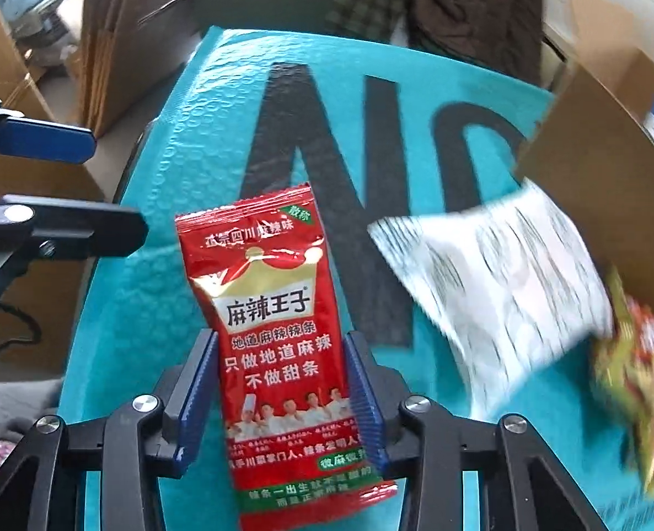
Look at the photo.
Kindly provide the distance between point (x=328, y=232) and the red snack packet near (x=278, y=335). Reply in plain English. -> Looks like 5.8 cm.
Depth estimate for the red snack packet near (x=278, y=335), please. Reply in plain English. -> 11.5 cm from the camera.
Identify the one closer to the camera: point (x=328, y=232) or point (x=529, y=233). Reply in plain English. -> Closer: point (x=529, y=233)
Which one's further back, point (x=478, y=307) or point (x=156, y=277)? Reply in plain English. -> Point (x=156, y=277) is more distant.
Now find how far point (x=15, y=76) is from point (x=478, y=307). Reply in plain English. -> 100.3 cm or so.
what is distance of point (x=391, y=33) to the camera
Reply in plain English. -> About 53.6 cm.
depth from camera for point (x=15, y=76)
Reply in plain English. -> 46.6 cm.
